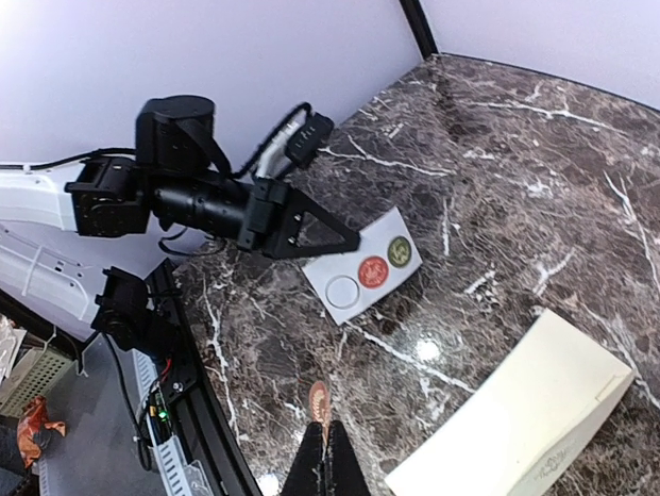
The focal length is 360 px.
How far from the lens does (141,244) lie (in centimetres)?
62.3

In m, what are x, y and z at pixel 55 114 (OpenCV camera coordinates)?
(-0.428, -0.210, 0.431)

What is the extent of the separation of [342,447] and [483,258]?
1.108 ft

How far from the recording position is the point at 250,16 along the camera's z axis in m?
0.524

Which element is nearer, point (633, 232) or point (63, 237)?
point (633, 232)

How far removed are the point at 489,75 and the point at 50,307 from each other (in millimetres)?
938

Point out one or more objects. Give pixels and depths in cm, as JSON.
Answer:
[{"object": "strip", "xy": [366, 273], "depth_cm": 35.4}]

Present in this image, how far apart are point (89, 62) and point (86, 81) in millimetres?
31

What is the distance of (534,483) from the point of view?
0.683 ft

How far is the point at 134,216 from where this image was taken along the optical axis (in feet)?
0.995

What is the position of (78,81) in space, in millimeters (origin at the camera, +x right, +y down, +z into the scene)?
(-388, -258, 429)

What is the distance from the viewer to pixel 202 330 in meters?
0.501

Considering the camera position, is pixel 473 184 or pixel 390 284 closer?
pixel 390 284

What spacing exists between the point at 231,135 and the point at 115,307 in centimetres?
35.9

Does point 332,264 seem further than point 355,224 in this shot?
No

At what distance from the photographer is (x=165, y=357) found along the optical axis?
477mm

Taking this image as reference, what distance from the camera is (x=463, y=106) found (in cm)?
53.8

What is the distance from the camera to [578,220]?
1.103 ft
